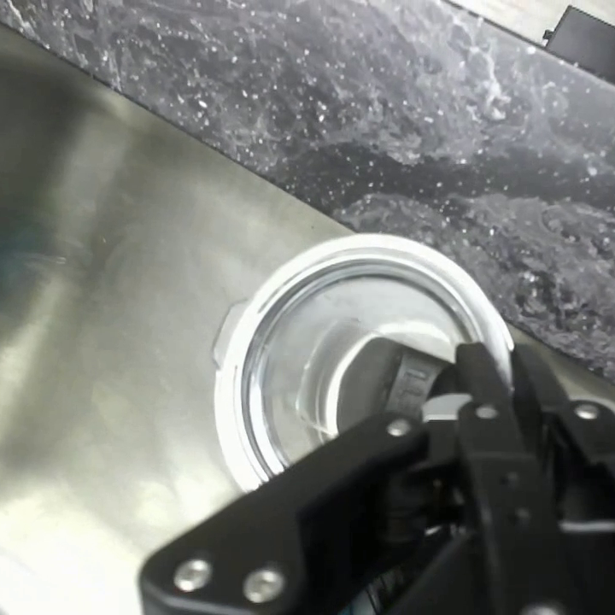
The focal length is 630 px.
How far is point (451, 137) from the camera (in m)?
0.21
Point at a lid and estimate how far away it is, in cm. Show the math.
Location: (355, 323)
Opposite edges: (215, 395), (479, 288)
Apparent size = sqrt((479 - 215)^2 + (395 - 288)^2) = 285 px
True size ≈ 8.6 cm
Depth = focal length * true size / apparent size = 630 * 8.6 / 285 = 19.0 cm
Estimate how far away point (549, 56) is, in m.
0.20
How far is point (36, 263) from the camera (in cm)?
43.1
